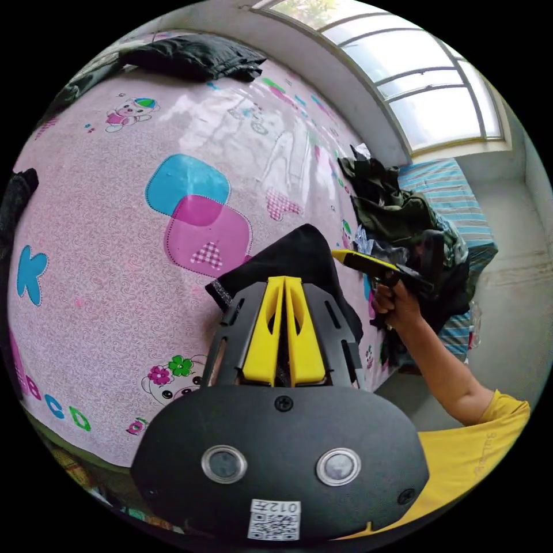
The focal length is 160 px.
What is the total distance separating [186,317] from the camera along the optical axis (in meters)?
0.182

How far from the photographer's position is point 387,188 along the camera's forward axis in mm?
560

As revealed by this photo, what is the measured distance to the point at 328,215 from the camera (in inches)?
16.34

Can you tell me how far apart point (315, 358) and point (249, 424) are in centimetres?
4.0

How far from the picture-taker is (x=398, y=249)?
54.6 centimetres

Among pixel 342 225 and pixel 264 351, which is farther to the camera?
pixel 342 225

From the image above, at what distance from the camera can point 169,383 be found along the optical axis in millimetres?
154

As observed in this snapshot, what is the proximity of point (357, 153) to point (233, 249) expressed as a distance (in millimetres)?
1101

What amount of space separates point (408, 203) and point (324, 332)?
0.712 meters

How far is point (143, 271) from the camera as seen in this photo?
0.153m

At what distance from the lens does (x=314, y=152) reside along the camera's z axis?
43.3cm

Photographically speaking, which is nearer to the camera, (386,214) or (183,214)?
(183,214)

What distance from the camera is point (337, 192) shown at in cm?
48.2

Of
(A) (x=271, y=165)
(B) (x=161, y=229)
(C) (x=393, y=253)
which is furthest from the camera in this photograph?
(C) (x=393, y=253)

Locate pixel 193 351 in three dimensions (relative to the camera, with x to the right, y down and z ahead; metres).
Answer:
(-0.110, 0.091, 0.182)

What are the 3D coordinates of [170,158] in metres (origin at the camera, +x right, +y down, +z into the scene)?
(-0.166, -0.188, 0.171)

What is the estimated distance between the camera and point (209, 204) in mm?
214

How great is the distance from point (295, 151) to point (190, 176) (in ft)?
1.061

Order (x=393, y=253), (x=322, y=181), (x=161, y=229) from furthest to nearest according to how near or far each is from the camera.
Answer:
(x=393, y=253), (x=322, y=181), (x=161, y=229)

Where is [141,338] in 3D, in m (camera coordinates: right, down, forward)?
(-0.162, 0.067, 0.143)

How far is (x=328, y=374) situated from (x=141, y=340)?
0.202 m

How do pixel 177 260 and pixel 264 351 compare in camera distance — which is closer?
pixel 264 351

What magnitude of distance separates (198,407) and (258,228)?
259 millimetres
